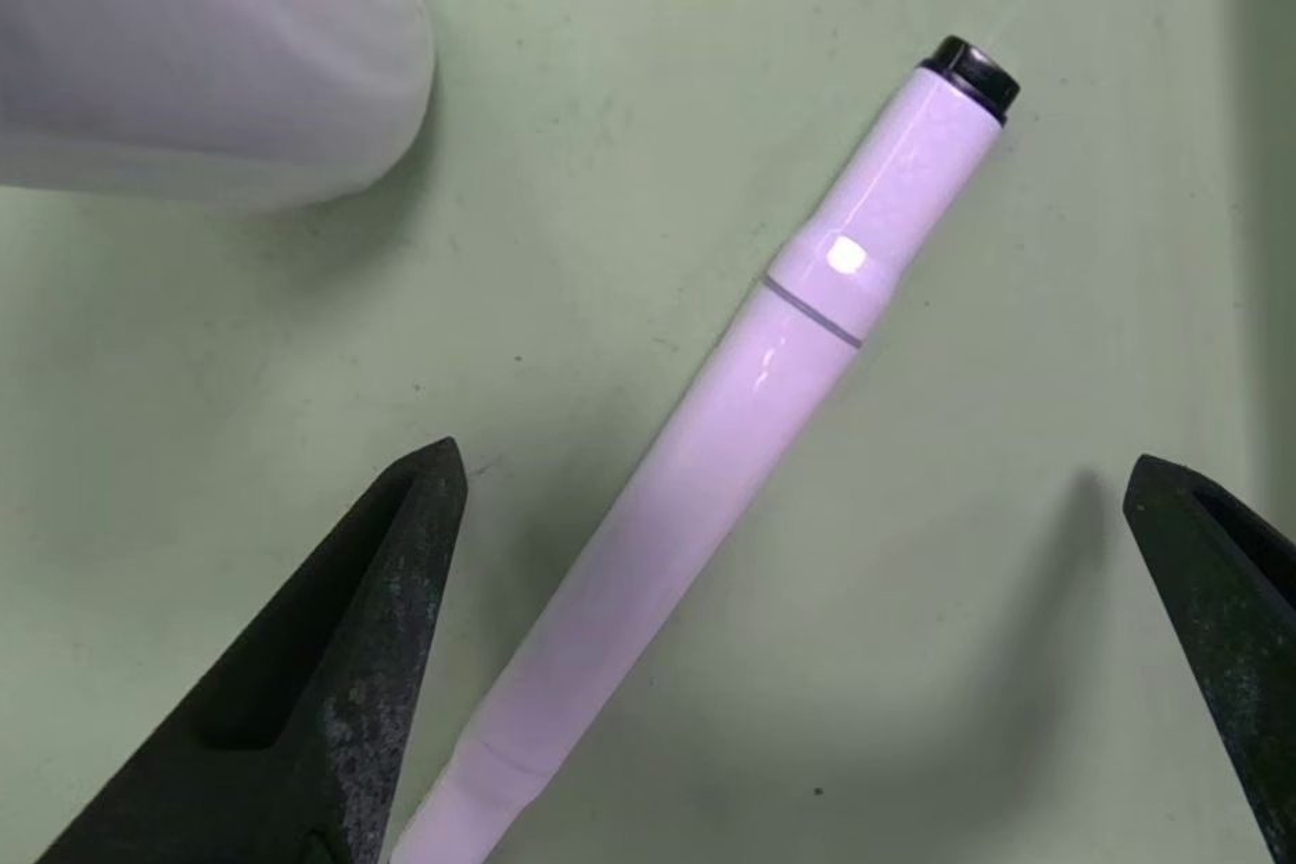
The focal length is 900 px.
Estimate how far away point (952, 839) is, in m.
0.16
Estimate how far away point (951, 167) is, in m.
0.11
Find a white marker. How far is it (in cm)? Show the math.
Position in the image: (695, 473)
Edge pixels: (650, 449), (742, 511)
Span in the image = sqrt((742 - 650)^2 + (511 - 449)^2) = 111 px
Actual span: about 1.5 cm
Distance = focal length * actual span / span in the image = 900 * 1.5 / 111 = 12.2 cm
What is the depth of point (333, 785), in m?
0.08
